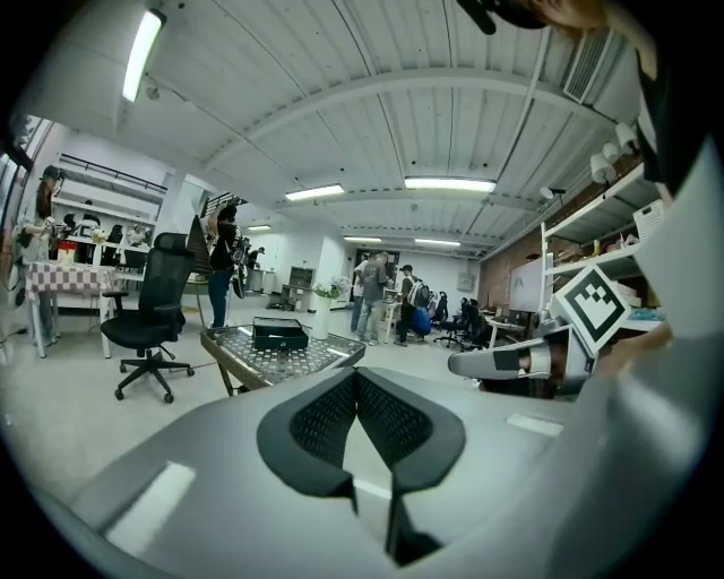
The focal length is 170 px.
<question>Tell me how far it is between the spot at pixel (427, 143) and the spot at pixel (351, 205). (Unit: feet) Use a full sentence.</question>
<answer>Between the spot at pixel (427, 143) and the spot at pixel (351, 205), the distance is 7.8 feet.</answer>
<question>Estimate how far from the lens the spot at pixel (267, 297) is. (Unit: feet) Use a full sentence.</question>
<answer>The depth of the spot at pixel (267, 297) is 14.8 feet.</answer>
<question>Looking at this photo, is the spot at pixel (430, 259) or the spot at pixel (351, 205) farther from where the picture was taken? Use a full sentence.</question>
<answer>From the camera's viewpoint, the farther of the spot at pixel (430, 259) and the spot at pixel (351, 205) is the spot at pixel (430, 259).</answer>
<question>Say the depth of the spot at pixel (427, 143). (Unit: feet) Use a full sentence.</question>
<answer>Seen from the camera, the spot at pixel (427, 143) lies at a depth of 5.6 feet.</answer>
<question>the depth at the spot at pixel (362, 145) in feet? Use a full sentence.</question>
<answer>From where the picture was taken, the spot at pixel (362, 145) is about 6.4 feet away.</answer>
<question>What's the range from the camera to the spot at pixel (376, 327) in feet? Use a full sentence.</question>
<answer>Measured from the camera, the spot at pixel (376, 327) is 9.9 feet away.</answer>
